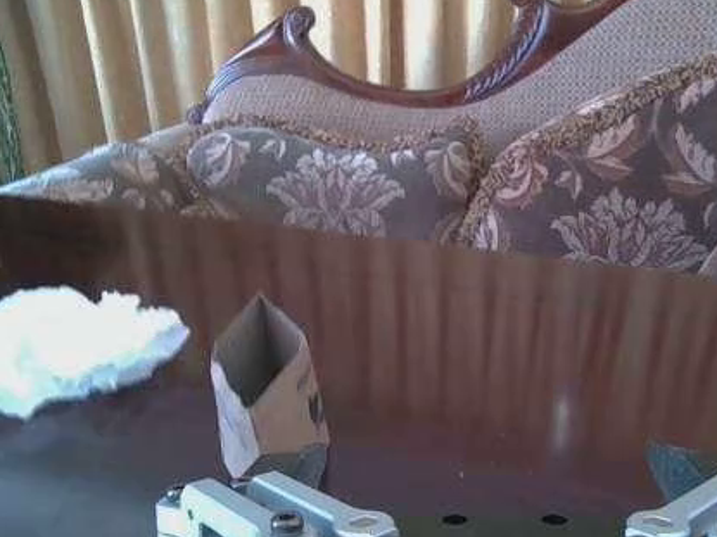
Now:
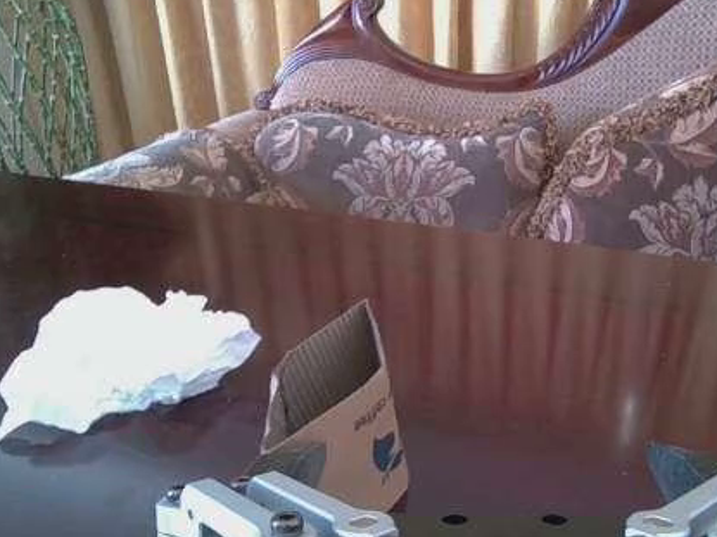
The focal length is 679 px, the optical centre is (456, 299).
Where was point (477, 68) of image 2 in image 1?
[407, 84]
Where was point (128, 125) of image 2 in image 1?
[55, 137]
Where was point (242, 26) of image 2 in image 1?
[173, 40]
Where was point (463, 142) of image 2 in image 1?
[393, 156]
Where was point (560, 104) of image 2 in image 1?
[486, 120]
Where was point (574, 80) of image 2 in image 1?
[499, 97]
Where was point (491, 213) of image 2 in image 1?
[421, 224]
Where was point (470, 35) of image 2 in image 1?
[400, 52]
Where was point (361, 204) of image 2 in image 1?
[295, 216]
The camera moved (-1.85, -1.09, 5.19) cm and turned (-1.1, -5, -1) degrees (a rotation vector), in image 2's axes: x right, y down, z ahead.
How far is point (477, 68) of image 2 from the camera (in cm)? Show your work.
In image 1: (407, 84)
Lens distortion: small
With the camera's turn undone = (407, 84) rotated by (1.1, 5, 1) degrees = (470, 70)
Disparity in x = 470 - 477 = -7 px, too small to triangulate
Depth: about 215.0 cm
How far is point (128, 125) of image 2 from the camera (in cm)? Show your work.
In image 1: (55, 137)
Lens distortion: small
With the camera's turn undone = (55, 137) rotated by (1.1, 5, 1) degrees = (132, 125)
Disparity in x = 132 - 128 = 4 px, too small to triangulate
Depth: about 269.8 cm
